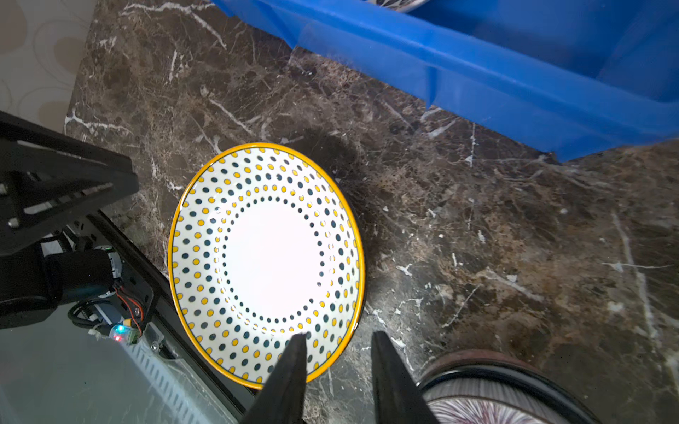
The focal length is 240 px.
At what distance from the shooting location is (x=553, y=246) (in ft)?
0.581

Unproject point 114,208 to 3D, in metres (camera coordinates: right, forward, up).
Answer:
(-0.347, 0.366, 0.001)

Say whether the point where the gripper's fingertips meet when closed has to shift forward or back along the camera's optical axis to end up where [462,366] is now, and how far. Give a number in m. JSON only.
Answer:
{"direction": "forward", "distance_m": 0.050}

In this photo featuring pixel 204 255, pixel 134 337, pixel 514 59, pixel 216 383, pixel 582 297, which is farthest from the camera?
pixel 134 337

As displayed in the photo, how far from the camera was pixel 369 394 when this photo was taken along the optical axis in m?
0.226

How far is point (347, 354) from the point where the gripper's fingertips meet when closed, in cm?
16.3

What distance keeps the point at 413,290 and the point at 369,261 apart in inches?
1.81

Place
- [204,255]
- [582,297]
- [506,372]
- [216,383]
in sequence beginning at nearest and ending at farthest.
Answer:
[506,372] < [582,297] < [204,255] < [216,383]

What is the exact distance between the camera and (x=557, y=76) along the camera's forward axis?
0.099 meters

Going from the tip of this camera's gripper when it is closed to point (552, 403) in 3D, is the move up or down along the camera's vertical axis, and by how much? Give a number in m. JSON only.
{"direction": "down", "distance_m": 0.037}

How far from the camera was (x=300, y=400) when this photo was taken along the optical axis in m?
0.087

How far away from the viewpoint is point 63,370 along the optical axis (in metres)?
0.404

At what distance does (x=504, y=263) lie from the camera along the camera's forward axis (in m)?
0.188

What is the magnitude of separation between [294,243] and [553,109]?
0.673ft

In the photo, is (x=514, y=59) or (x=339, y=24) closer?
(x=514, y=59)

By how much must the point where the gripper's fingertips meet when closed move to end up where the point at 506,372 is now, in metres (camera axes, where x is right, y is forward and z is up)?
(0.093, 0.037, -0.034)

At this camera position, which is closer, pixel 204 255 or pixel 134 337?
pixel 204 255

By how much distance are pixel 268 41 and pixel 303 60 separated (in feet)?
0.179

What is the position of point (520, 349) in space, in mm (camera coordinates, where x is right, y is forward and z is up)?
(140, 184, -101)

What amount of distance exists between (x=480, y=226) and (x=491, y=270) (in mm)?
34

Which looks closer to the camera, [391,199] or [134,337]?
[391,199]

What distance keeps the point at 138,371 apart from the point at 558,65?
566 mm

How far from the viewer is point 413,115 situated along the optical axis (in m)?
0.213

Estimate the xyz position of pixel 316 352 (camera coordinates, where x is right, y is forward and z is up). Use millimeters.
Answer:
(-20, 209, -117)

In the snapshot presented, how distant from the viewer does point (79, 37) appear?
427mm

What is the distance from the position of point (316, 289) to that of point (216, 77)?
0.881ft

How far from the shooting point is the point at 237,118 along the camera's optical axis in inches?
11.17
